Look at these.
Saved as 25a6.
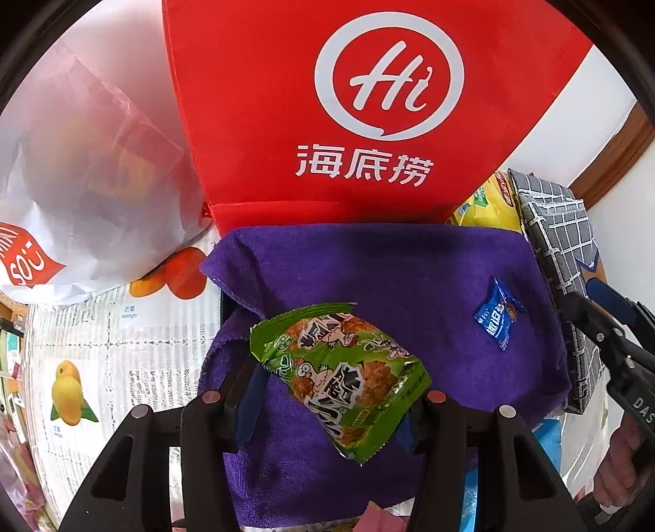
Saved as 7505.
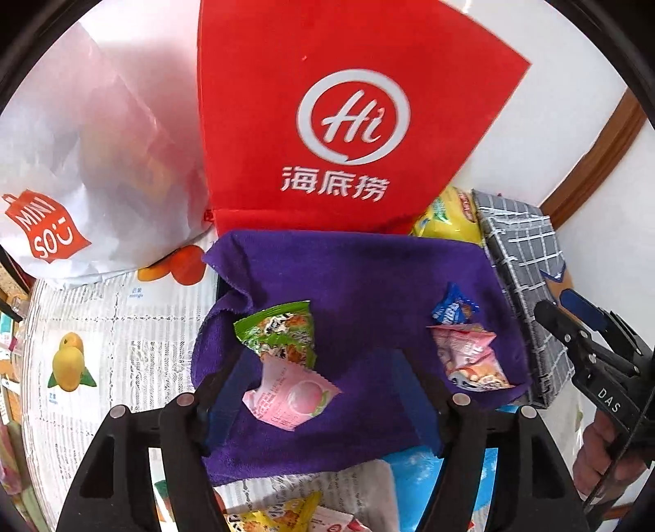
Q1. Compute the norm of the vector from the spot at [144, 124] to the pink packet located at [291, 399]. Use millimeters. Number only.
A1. 244

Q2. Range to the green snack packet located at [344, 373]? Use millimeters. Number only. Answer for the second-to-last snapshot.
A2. 86

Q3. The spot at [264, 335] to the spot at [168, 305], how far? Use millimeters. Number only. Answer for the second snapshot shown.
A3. 111

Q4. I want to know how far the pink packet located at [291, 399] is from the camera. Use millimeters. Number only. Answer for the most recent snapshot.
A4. 149

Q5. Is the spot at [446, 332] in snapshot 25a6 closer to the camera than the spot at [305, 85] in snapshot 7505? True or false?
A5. False.

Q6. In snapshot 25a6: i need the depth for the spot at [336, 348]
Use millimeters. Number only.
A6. 94

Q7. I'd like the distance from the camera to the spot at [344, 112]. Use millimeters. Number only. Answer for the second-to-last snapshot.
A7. 114

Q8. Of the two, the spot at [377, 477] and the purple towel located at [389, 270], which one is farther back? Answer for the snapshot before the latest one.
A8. purple towel located at [389, 270]

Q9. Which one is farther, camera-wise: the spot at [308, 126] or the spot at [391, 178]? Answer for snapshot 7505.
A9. spot at [391, 178]

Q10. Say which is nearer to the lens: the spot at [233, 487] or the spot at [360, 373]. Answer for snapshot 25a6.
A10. spot at [360, 373]

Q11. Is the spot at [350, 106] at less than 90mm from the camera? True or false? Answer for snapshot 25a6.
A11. False.

